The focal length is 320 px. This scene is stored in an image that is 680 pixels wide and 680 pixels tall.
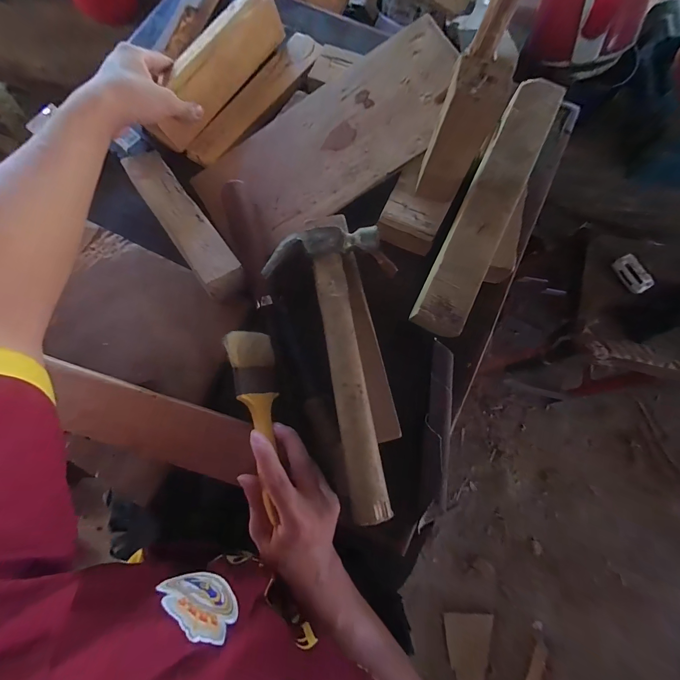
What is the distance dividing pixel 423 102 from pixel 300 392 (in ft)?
1.188

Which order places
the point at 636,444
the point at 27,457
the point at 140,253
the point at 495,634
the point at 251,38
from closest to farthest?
the point at 27,457 < the point at 140,253 < the point at 251,38 < the point at 495,634 < the point at 636,444

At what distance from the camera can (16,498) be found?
18.1 cm

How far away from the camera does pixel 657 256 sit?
2.738ft

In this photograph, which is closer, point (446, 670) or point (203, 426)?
point (203, 426)

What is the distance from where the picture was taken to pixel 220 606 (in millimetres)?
208

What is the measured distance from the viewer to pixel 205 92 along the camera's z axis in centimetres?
39.2

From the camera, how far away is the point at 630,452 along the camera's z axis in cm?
114.9

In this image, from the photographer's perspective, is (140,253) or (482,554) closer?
(140,253)

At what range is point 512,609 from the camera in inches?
35.23

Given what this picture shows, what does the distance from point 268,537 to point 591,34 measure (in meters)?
0.805

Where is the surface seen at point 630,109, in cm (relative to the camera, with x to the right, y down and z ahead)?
(54.1, -43.0, 59.6)

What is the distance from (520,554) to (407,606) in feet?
1.269

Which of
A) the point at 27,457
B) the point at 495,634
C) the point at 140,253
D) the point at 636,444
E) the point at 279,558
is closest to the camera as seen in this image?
the point at 27,457

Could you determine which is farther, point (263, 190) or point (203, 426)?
point (263, 190)

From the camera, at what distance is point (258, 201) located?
1.250 feet

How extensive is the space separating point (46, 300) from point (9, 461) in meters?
0.133

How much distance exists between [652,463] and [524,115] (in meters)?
1.299

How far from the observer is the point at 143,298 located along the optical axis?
0.357 meters

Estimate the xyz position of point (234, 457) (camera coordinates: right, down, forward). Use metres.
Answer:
(-0.104, 0.116, 0.315)

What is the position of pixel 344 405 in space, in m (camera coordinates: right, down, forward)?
(0.004, 0.060, 0.294)

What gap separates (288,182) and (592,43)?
54.3 centimetres

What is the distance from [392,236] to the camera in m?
0.375
